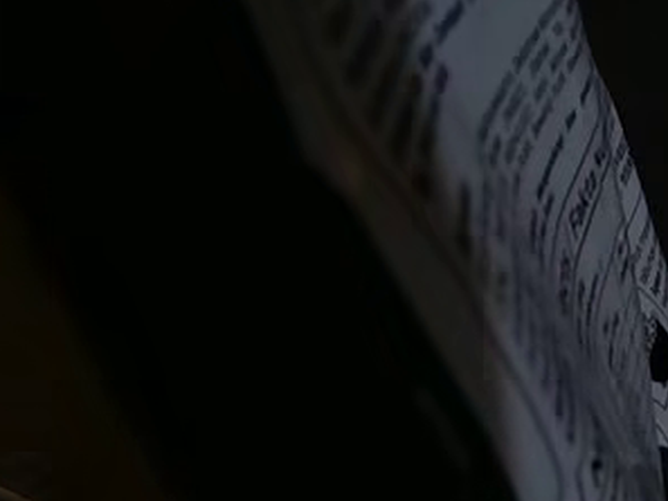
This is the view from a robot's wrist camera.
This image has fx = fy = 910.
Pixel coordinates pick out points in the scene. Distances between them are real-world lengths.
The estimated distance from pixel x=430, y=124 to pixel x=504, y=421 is 0.023 m.
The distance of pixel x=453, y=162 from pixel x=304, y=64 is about 0.014 m.
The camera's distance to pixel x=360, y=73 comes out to 0.064 m.
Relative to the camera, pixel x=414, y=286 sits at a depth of 0.067 m.
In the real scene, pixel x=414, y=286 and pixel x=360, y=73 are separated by 0.015 m, point to point.
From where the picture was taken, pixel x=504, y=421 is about 0.067 m away.
